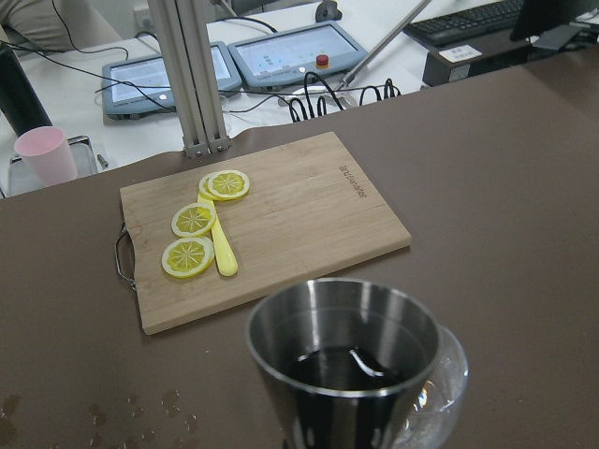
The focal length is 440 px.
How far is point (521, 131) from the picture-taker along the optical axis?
69.2cm

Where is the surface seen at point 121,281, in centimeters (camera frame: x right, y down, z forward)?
(-21.6, 6.5, 52.6)

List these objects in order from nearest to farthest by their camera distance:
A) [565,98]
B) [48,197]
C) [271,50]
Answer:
[48,197]
[565,98]
[271,50]

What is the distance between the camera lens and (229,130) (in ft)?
2.902

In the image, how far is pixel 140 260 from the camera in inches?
20.61

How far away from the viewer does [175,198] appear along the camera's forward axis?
59.2cm

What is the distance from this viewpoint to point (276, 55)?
1043 millimetres

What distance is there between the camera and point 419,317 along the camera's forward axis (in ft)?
0.850

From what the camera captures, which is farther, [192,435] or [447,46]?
[447,46]

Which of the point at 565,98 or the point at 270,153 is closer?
the point at 270,153

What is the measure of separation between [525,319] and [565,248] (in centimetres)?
12.7

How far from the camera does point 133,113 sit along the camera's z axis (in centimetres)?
91.7

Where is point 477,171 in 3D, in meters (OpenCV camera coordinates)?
(0.258, -0.080, 0.632)

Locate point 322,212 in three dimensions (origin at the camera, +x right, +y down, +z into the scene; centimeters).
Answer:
(2.9, -1.9, 56.7)

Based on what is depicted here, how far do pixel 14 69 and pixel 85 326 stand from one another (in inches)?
22.97

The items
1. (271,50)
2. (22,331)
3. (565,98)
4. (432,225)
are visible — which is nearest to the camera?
(22,331)

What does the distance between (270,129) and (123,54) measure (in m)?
0.652

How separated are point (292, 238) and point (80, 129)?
62.6 cm

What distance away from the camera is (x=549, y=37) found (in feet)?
2.976

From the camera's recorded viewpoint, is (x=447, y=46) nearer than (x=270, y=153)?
No

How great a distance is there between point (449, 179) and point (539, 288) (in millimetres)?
197

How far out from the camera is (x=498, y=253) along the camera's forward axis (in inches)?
20.98

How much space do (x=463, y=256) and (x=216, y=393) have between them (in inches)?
12.86
